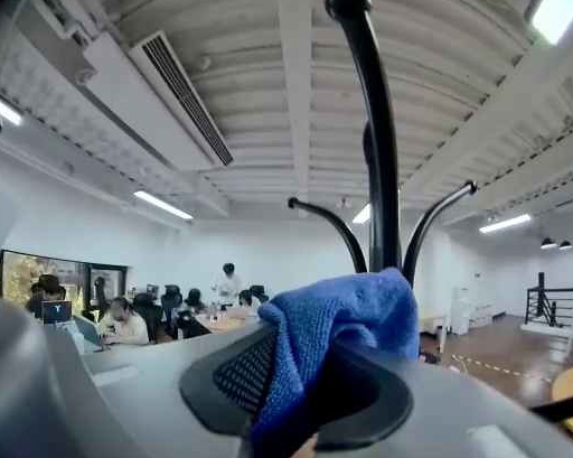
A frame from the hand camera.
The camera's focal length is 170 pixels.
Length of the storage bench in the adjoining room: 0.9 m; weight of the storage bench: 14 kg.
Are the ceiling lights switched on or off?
The ceiling lights are switched on.
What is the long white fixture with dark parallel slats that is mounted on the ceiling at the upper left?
It appears to be an air-conditioning unit or vent.
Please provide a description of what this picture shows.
The picture shows a wide-angle view of a white-walled office in which several people are gathered around desks at the left, with a blue cloth draped over a grey and black structure in the foreground.
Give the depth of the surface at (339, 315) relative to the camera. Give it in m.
about 0.08 metres
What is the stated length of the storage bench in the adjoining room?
The stated length of the storage bench is 0.9 m.
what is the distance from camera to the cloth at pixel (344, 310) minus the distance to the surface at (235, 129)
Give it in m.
about -1.54 metres
